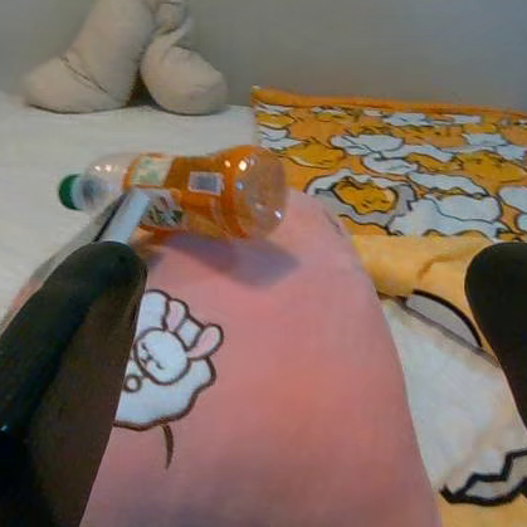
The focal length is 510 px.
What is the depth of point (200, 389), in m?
0.251
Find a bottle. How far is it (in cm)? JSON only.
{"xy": [229, 193], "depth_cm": 28.7}
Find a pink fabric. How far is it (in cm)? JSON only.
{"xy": [293, 435], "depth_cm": 24.6}
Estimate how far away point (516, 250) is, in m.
0.093
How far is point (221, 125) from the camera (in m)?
1.113
